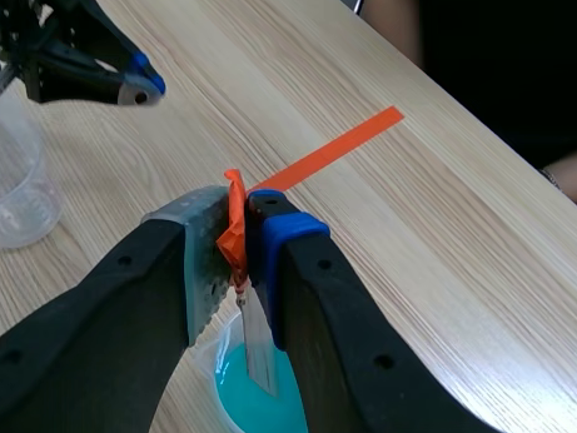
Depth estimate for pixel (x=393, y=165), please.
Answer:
48.5 centimetres.
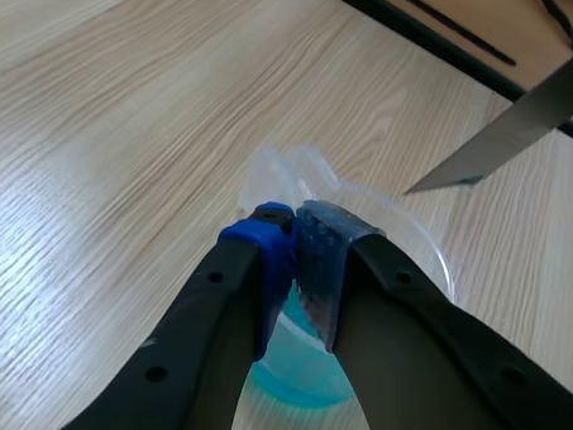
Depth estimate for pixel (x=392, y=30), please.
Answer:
54.3 centimetres.
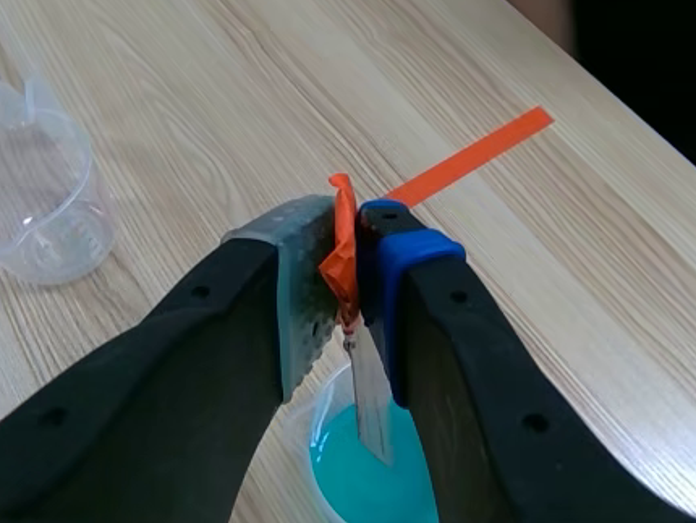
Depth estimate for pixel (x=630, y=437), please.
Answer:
39.5 centimetres.
